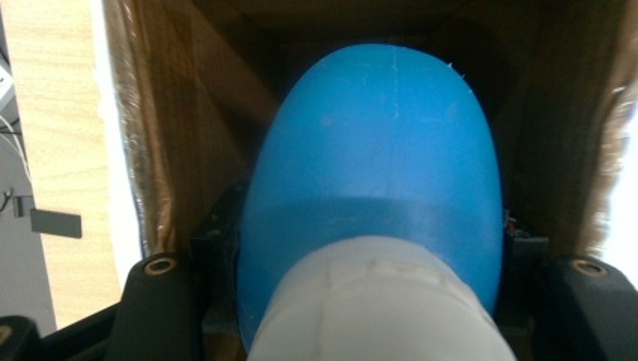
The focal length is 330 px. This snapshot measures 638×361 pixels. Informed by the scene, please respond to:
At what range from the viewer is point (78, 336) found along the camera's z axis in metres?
0.064

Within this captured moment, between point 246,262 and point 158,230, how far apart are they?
0.077 feet

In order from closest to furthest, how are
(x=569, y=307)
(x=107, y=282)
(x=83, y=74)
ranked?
(x=569, y=307)
(x=83, y=74)
(x=107, y=282)

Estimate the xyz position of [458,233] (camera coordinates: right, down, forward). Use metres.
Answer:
(0.031, 0.012, 0.072)

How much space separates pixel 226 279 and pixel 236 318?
0.47 inches

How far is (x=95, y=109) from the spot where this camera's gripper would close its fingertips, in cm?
22.1

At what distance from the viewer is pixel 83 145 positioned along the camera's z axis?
9.66 inches

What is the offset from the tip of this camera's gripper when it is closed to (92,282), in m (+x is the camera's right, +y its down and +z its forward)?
(-0.203, 0.079, 0.163)

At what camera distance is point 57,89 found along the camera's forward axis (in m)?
0.236

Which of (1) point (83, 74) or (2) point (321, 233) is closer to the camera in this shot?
(2) point (321, 233)

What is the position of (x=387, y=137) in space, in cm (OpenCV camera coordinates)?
(1.5, -1.0, 7.3)

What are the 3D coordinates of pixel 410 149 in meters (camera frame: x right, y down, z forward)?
(0.020, -0.007, 0.073)

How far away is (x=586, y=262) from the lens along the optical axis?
0.069 m

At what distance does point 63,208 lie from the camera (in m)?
0.261

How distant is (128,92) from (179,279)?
1.70 inches

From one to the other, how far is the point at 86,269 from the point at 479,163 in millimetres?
317

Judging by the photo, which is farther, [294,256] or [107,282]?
[107,282]

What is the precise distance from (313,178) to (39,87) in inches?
10.63

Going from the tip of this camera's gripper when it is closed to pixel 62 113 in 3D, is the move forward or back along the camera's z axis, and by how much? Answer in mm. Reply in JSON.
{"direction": "forward", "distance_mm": 127}

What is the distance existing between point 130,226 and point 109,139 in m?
0.069

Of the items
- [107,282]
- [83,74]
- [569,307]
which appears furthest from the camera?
[107,282]

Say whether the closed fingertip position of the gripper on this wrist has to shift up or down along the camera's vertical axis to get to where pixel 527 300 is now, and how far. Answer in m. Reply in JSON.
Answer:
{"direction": "down", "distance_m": 0.021}

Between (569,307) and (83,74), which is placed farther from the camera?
(83,74)

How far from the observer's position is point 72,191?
256mm

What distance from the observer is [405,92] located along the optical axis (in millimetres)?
76

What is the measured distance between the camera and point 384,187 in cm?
7.1

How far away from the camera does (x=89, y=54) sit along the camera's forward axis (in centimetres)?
22.7
